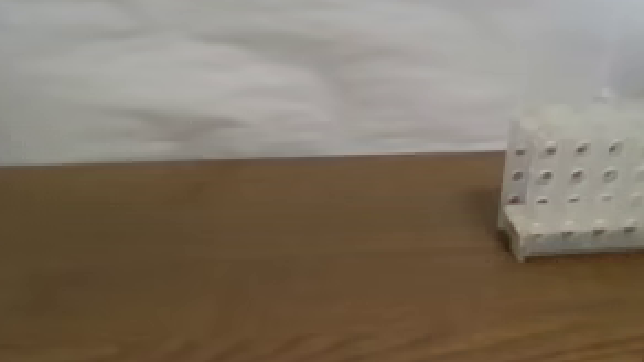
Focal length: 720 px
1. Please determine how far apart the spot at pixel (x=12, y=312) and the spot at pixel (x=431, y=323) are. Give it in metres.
0.253m
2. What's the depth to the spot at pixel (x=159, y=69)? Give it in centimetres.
60.7cm
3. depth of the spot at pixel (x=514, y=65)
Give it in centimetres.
62.1cm
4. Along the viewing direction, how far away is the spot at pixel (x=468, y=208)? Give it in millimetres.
548mm
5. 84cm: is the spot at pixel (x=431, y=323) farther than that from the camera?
no
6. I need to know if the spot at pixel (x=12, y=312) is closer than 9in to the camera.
no
